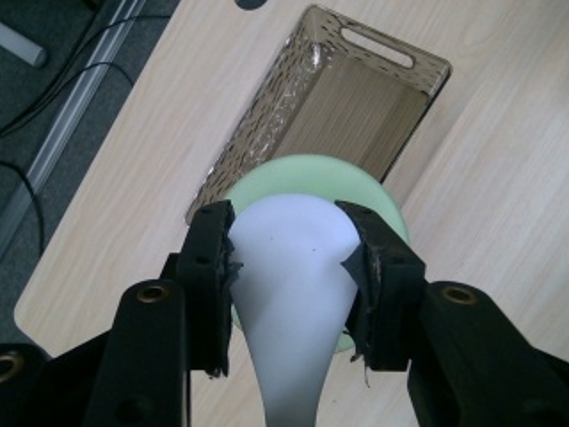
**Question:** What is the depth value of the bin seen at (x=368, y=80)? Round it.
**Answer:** 45 centimetres

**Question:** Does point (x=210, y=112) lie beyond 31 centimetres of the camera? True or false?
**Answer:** True

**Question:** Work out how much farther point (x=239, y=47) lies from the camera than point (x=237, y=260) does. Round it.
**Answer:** 39 centimetres

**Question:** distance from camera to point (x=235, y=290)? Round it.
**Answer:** 9 centimetres

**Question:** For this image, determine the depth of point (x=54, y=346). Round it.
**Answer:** 50 centimetres

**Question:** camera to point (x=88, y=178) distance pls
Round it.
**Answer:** 50 centimetres

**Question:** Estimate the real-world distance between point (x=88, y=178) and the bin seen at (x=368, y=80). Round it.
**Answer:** 38 centimetres

